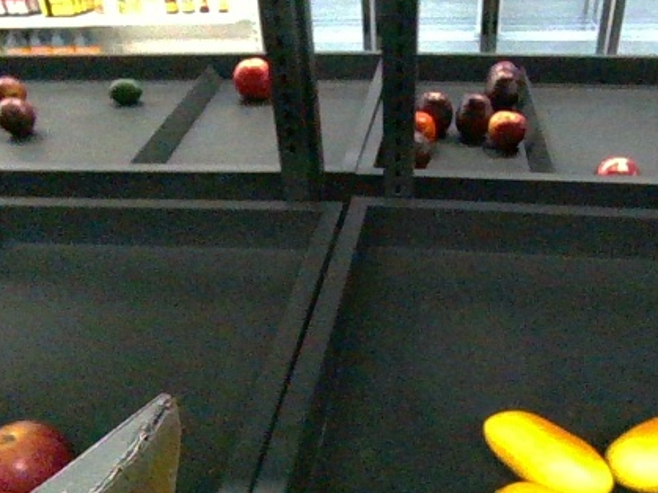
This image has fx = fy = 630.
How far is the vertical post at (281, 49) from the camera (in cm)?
78.0
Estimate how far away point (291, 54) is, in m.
0.773
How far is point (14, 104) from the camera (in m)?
1.221
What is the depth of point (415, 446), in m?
0.602
